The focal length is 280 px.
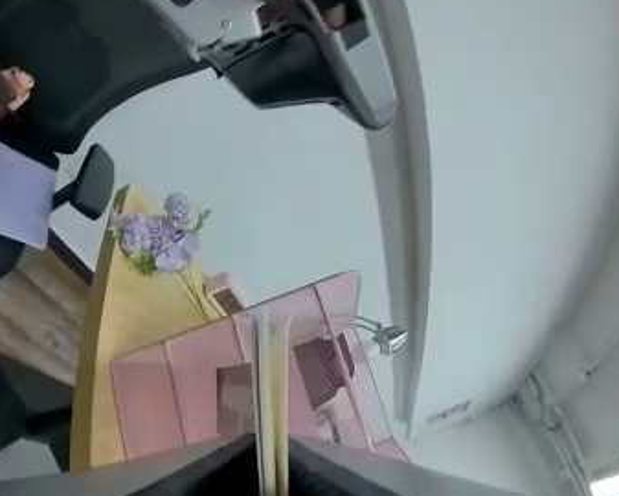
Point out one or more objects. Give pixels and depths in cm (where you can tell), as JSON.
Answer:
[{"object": "organizer", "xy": [197, 372], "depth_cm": 23.9}, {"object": "notebook", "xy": [270, 372]}]

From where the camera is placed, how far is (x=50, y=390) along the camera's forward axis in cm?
59.4

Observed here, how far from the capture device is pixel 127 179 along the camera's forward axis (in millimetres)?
868

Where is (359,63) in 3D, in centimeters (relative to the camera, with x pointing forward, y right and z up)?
(17.7, 3.6, 12.5)

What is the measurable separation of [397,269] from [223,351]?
1.332 metres

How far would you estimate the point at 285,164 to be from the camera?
101.0 cm

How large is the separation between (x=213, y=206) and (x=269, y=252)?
31.8 centimetres

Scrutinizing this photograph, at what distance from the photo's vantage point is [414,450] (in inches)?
124.18

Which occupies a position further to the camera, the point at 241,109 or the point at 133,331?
the point at 241,109

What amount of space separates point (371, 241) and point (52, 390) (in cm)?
143.2

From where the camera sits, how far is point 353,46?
17.0 centimetres

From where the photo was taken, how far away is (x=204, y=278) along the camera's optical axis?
2.065 feet

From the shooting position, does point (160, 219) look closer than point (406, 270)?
Yes

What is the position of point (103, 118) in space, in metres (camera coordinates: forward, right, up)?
(0.734, -0.643, 0.453)

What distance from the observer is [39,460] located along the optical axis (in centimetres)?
43.3

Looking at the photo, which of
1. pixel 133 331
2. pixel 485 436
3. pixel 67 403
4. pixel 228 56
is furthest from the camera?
pixel 485 436

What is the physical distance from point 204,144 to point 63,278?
2.749ft

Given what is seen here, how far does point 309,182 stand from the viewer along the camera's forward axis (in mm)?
1075
